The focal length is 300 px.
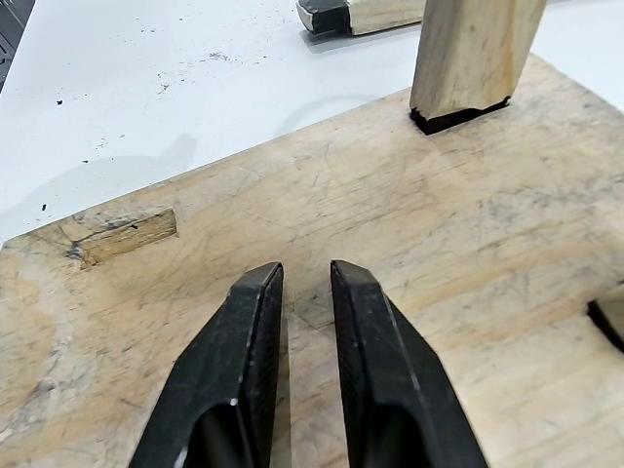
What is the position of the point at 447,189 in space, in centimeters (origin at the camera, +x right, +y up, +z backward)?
(5.3, 2.4, -11.4)

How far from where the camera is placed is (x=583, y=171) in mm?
111

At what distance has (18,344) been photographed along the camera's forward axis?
102 mm

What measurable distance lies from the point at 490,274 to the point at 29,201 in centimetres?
22.6

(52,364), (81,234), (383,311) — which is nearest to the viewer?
(383,311)

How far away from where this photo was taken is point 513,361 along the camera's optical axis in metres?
0.08

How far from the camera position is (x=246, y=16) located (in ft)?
0.77

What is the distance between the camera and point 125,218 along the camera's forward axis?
0.410 ft

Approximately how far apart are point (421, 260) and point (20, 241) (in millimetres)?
164

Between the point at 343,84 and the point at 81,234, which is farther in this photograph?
the point at 343,84

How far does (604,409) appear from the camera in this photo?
0.08 meters

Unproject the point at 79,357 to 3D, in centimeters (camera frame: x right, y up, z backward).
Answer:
(-7.5, -3.4, -9.6)

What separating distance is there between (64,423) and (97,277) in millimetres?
49

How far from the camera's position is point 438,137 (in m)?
0.13

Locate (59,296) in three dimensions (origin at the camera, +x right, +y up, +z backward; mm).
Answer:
(-92, -16, -109)

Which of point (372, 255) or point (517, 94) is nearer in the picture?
point (372, 255)

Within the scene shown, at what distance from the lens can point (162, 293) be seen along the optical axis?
0.11 metres

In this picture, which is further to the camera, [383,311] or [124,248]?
[124,248]

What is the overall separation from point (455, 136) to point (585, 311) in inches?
3.17

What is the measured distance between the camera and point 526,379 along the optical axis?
0.264 ft

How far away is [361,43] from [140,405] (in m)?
0.22

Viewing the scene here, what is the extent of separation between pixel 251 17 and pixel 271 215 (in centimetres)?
20.7

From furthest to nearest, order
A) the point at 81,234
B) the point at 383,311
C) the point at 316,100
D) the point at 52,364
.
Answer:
the point at 316,100 → the point at 81,234 → the point at 52,364 → the point at 383,311
